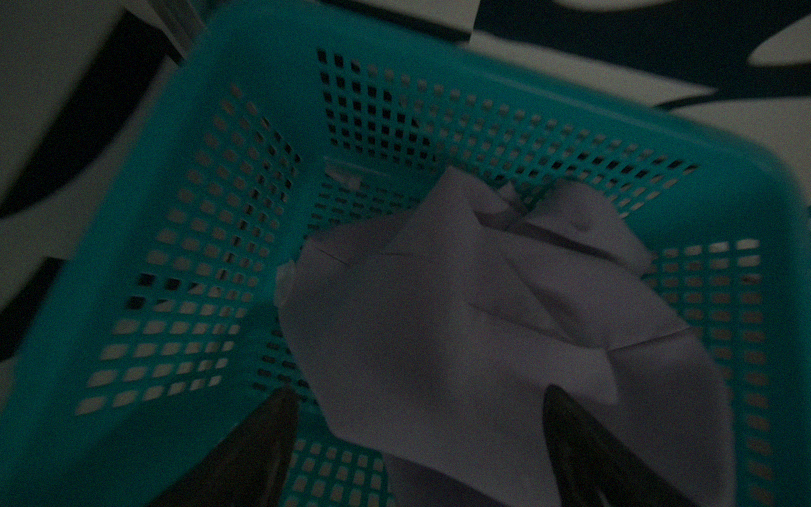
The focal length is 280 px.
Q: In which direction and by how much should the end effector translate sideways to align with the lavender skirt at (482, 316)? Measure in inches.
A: right: 1.4 inches
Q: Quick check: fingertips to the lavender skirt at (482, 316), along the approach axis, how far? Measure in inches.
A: 1.9 inches
